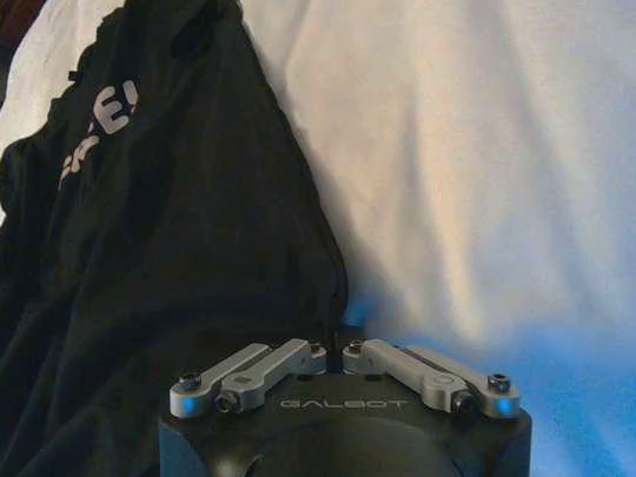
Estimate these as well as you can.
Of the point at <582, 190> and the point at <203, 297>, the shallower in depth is the point at <582, 190>.
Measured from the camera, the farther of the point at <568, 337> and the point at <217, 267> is the point at <217, 267>.
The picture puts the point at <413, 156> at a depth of 21.9 cm.
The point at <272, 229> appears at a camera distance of 24.7 cm.
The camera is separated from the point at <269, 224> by 24.9 cm.
